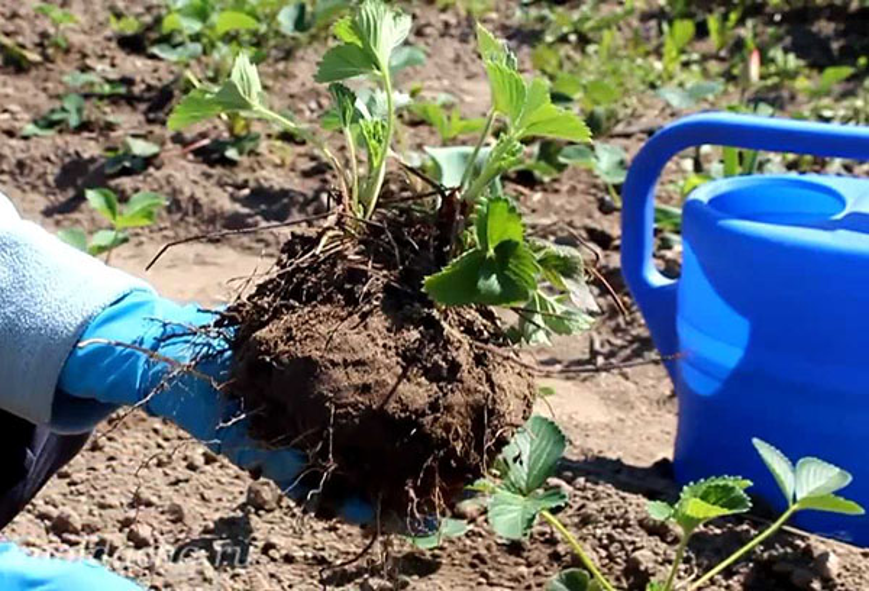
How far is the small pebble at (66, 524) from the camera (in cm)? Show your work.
Opposite edges: (50, 524), (81, 524)
True size ≈ 1.9 cm
Size in the image = 81 - 50 = 31 px
Focal length ≈ 2350 px
Distance = focal length × true size / size in the image = 2350 × 1.9 / 31 = 144.0 cm
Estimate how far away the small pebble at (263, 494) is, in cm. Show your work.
Opposite edges: (245, 495), (280, 495)
True size ≈ 2.2 cm
Size in the image = 280 - 245 = 35 px
Distance = focal length × true size / size in the image = 2350 × 2.2 / 35 = 147.7 cm
